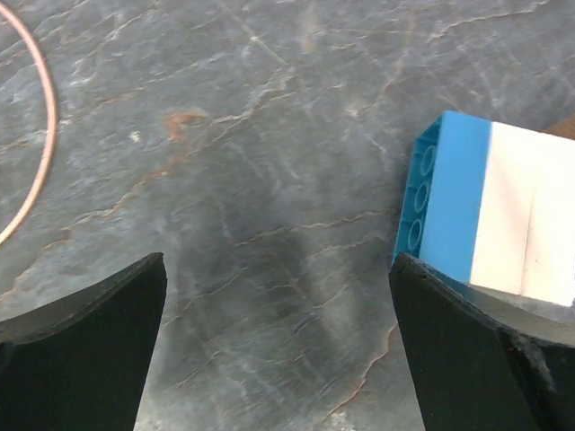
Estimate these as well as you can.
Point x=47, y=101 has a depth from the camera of 17.5 cm.
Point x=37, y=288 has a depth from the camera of 16.1 cm.
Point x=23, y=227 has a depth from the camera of 16.5 cm.
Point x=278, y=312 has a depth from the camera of 16.4 cm.
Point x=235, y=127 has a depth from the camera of 17.7 cm.
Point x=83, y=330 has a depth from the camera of 8.5 cm.
